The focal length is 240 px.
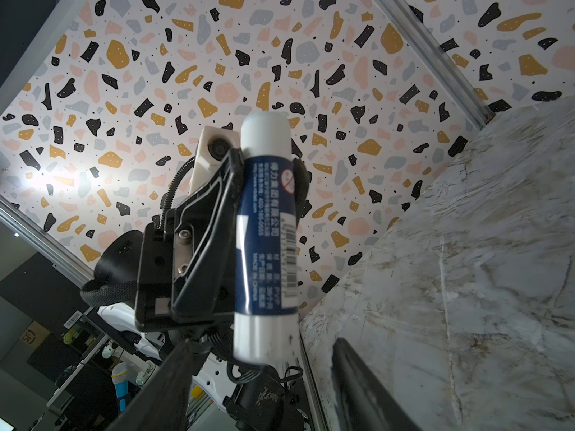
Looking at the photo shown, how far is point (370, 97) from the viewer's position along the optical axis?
67.4 cm

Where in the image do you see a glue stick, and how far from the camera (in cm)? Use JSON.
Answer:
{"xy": [268, 231], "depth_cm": 9.0}

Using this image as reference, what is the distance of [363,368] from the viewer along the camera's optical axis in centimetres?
7.9

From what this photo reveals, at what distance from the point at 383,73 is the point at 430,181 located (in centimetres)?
30.7

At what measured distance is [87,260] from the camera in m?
0.626

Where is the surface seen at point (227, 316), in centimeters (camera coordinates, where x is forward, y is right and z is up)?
(13.5, -3.5, -5.4)

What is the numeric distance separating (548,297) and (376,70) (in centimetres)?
56.9

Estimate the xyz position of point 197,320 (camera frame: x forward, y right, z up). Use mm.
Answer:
(128, -50, -54)

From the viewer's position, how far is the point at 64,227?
60.7cm

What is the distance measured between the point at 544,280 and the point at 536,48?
1.457ft

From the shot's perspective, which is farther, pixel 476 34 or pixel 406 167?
pixel 406 167

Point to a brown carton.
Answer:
[34,336]

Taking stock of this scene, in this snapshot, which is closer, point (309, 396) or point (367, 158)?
point (309, 396)

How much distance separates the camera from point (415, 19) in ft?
2.055

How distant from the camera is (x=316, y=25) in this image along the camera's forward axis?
0.628 meters

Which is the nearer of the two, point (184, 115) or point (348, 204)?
point (184, 115)

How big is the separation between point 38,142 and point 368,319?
2.973 feet

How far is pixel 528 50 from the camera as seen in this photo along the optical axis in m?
0.528

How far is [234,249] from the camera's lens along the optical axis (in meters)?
0.116
